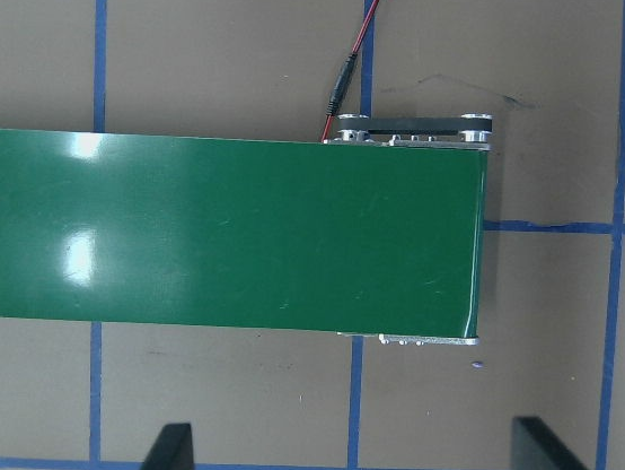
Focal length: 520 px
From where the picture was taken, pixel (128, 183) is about 41.3 cm away.
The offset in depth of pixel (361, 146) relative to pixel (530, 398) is -8.4 cm.
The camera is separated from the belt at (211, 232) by 41.5 cm.
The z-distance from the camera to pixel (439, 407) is 49.4 cm.
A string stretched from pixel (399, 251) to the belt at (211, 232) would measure 15.1 cm.
